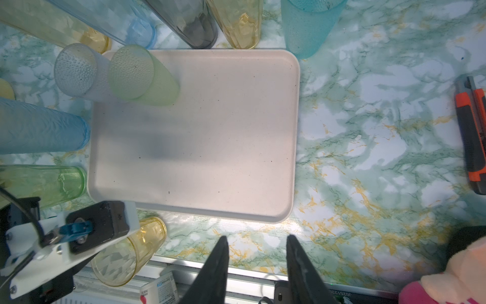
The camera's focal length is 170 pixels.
Taking the gripper as zero, is the translucent amber tumbler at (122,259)'s sideways error toward the camera's right or left? Left
After mirroring the image top-to-bottom, is the translucent amber tumbler on the right or left side? Left
